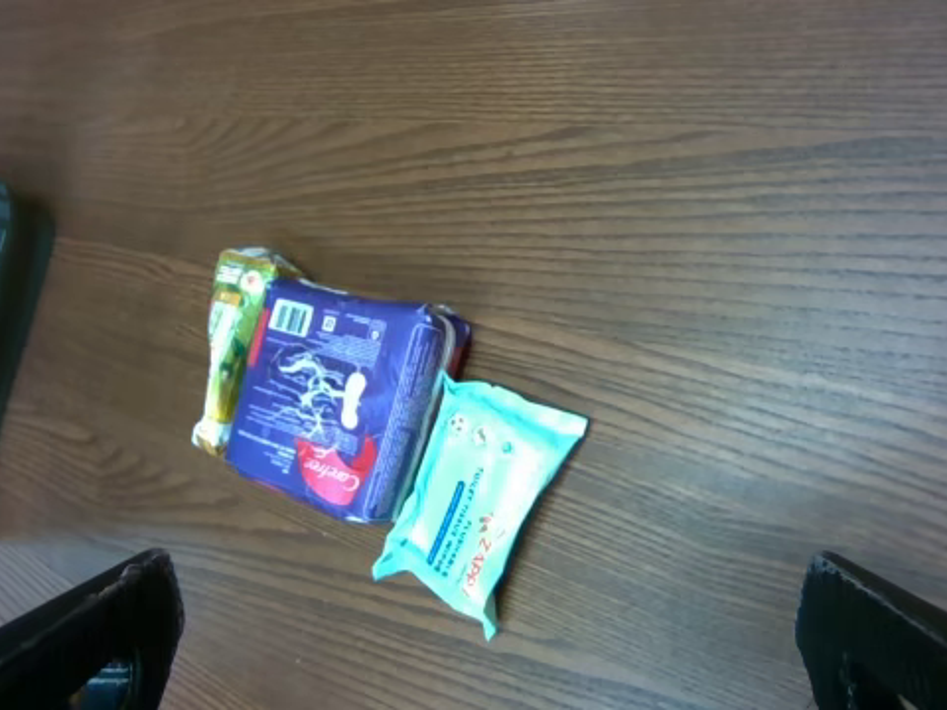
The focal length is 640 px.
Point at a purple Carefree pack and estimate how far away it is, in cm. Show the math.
Location: (354, 354)
Opposite edges: (296, 496), (374, 300)
Size in the image = sqrt((374 - 296)^2 + (496 - 300)^2) = 211 px
Physical size: about 11.9 cm
Distance from the camera = focal length * physical size / size in the image = 640 * 11.9 / 211 = 36.1 cm
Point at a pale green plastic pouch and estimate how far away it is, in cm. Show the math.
Location: (502, 436)
Opposite edges: (442, 599), (517, 395)
Size in the image = sqrt((517 - 442)^2 + (599 - 395)^2) = 217 px
Physical size: about 11.9 cm
Distance from the camera = focal length * physical size / size in the image = 640 * 11.9 / 217 = 35.1 cm
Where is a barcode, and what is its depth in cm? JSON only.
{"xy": [291, 314], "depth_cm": 38.5}
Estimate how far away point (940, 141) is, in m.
0.293
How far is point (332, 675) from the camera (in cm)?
39.9
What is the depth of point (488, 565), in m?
0.332
